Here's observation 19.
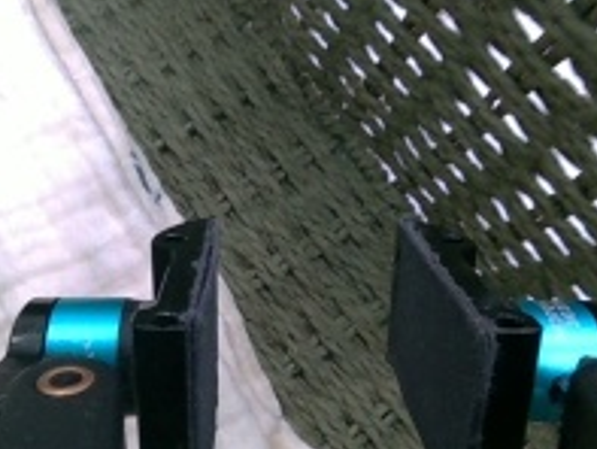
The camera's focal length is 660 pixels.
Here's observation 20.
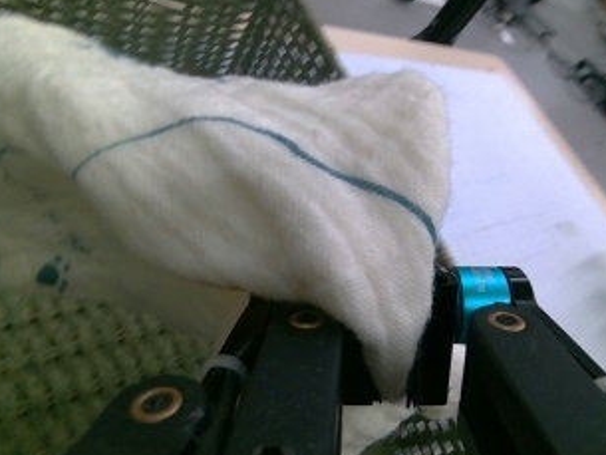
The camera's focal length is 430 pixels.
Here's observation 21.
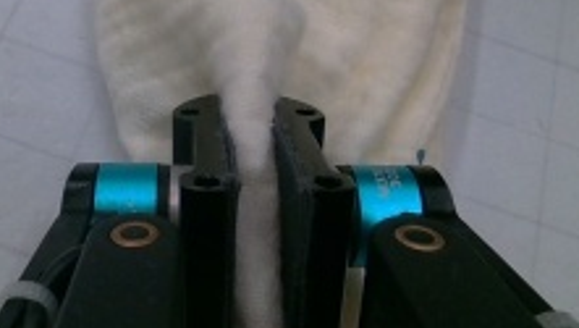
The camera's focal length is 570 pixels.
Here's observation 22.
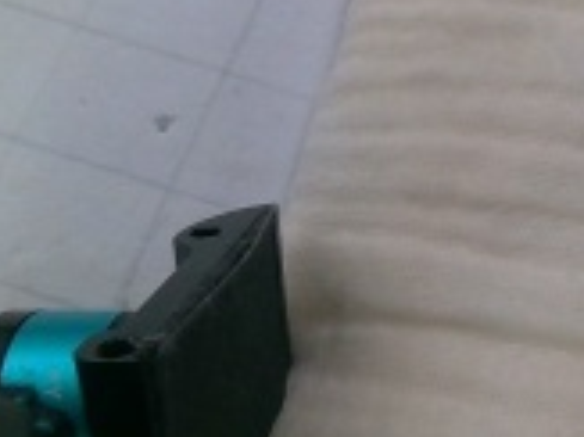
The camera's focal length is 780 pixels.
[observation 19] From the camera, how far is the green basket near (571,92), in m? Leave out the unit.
0.126
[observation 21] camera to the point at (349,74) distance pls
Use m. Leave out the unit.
0.102
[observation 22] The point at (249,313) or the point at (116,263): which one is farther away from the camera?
point at (116,263)
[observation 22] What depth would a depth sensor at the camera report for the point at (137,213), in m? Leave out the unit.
0.119
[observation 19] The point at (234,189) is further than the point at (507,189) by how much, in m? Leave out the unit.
0.035
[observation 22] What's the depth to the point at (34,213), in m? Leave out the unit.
0.120
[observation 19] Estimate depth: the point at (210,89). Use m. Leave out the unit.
0.200
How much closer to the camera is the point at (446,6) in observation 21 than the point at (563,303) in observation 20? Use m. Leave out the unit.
0.349
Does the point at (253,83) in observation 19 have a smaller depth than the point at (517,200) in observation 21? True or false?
false
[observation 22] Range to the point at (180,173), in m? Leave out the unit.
0.120
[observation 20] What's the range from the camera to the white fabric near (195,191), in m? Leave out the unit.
0.083
